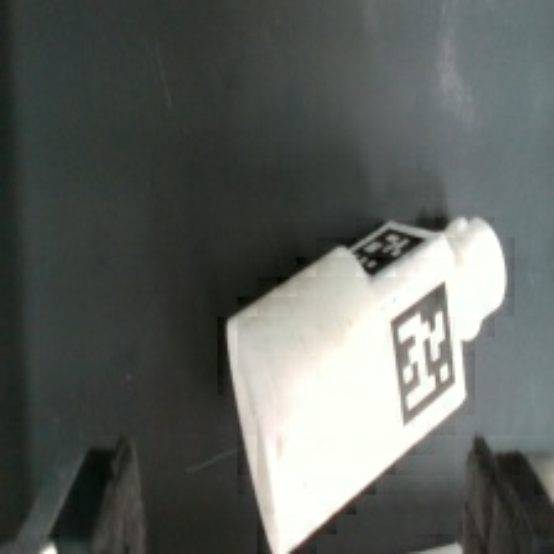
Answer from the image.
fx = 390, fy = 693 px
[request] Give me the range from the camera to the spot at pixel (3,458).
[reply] Close to 13.6 cm.
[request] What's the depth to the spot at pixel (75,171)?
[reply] About 12.9 cm.
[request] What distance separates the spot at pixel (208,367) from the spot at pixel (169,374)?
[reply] I get 1.4 cm.
